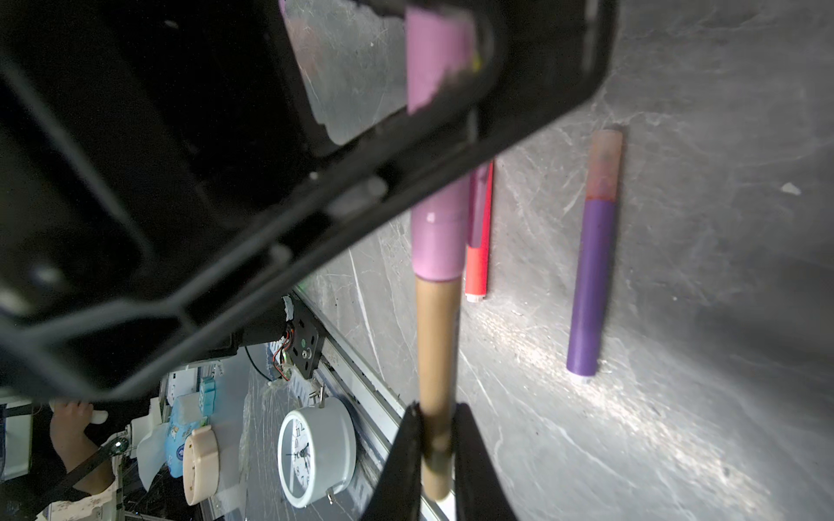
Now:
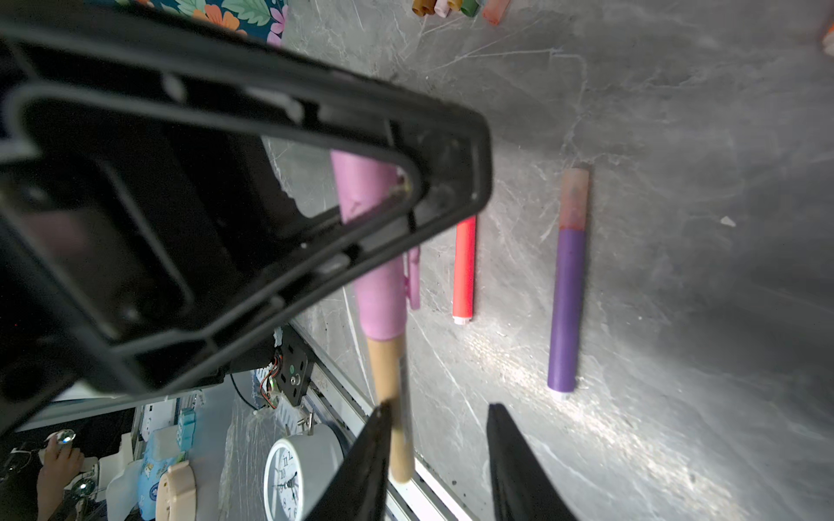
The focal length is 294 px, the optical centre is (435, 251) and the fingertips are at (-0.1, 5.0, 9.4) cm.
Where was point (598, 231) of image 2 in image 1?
[631, 202]
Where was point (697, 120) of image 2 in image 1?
[759, 68]
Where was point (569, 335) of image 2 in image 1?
[593, 315]
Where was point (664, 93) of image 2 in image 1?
[719, 37]
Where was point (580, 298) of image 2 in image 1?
[607, 275]
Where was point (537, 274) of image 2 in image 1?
[558, 250]
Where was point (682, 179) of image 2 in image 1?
[735, 140]
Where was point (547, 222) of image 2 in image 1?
[572, 193]
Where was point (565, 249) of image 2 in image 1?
[592, 222]
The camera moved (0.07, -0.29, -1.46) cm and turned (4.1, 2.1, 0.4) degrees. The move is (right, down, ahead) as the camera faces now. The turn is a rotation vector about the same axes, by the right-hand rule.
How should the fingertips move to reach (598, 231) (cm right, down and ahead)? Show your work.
In image 1: (631, 202)
Lens distortion: small
With the camera's turn undone = (631, 202) rotated by (-4.1, -2.1, -0.4) degrees = (614, 223)
Shift in x = 614 - 598 = 16 px
Pixels from centre = 614 - 435 = 179 px
Depth = (focal length × move right - pixels from centre × move ahead) / shift = (294 × 0.07 - 179 × (-1.46)) / 16 = (20.58 - (-261.34)) / 16 = 281.92 / 16 = 17.6 cm
Right of the camera = (x - centre x) × depth / focal length = (598 - 435) × 17.6 / 294 = 9.8 cm
Down from the camera = (y - centre y) × depth / focal length = (231 - 251) × 17.6 / 294 = -1.2 cm
From the fingertips = (right, down, depth) - fingertips = (9.8, -1.2, 17.6) - (-0.1, 5.0, 9.4) = (9.9, -6.2, 8.2) cm
Would closing now pinch that exact spot? no
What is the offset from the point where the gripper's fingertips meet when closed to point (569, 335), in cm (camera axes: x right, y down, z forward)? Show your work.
In image 1: (593, 315)
Lens distortion: small
With the camera's turn undone = (593, 315) rotated by (-4.1, -2.1, -0.4) degrees = (583, 335)
Shift in x = 583 - 569 = 14 px
Pixels from centre = 583 - 435 = 148 px
Depth = (focal length × move right - pixels from centre × move ahead) / shift = (294 × 0.07 - 148 × (-1.46)) / 14 = (20.58 - (-216.08)) / 14 = 236.66 / 14 = 16.9 cm
Right of the camera ≈ 7.7 cm
Down from the camera ≈ 4.6 cm
From the fingertips = (right, down, depth) - fingertips = (7.7, 4.6, 16.9) - (-0.1, 5.0, 9.4) = (7.8, -0.4, 7.5) cm
Would closing now pinch that exact spot? no
